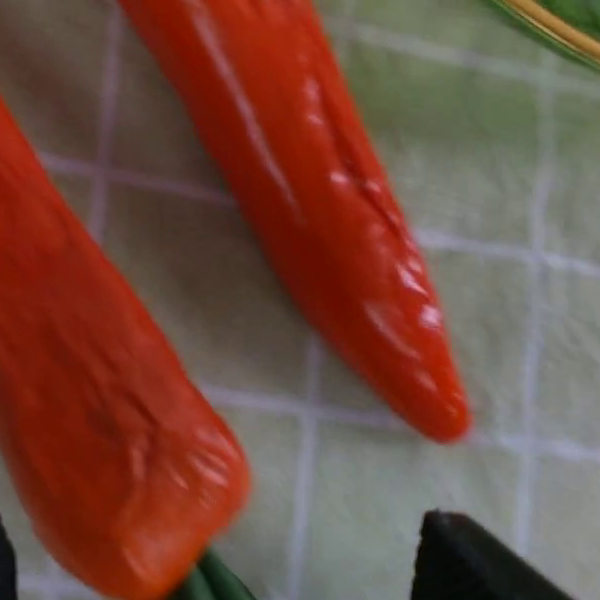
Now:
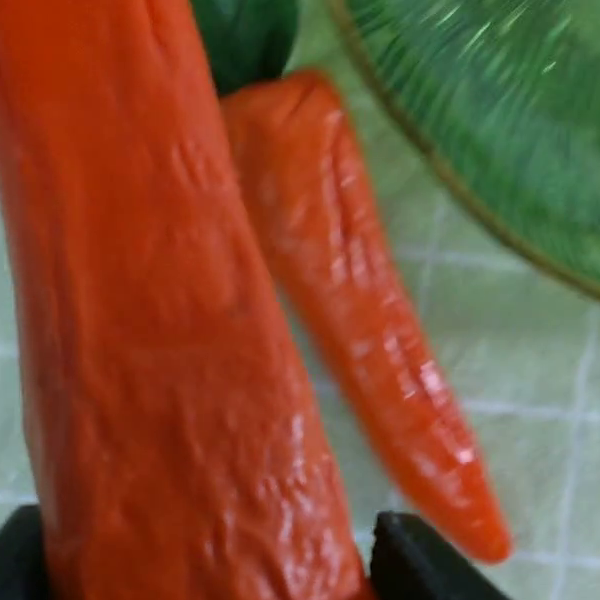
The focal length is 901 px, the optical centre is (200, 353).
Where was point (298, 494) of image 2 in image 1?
moved
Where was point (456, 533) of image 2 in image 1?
[395, 401]
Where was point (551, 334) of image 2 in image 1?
[502, 149]
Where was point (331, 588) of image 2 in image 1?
moved
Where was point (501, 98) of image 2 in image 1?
out of view
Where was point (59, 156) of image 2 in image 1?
moved
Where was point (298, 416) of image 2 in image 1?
moved
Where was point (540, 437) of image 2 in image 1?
[492, 284]
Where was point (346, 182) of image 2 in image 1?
out of view
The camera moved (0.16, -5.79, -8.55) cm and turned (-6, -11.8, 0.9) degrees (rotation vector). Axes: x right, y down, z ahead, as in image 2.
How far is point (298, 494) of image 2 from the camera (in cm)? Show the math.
Same point in image 1: it moved, so can't triangulate
Depth by eye: about 9.1 cm
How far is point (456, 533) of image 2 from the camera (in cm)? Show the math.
Same point in image 1: (395, 401)
Lens distortion: small
Corrected for the turn = (395, 401) rotated by (6, 11.8, -0.9) degrees = (602, 301)
Shift in y = 301 - 533 = -232 px
Pixels from centre = 301 - 353 = -52 px
Depth = (focal length * move down - pixels from centre * move ahead) / shift = (901 * (-5.79) - (-52) * (-8.55)) / (-232) = (-5216.79 - 444.6) / (-232) = -5661.39 / (-232) = 24.4 cm
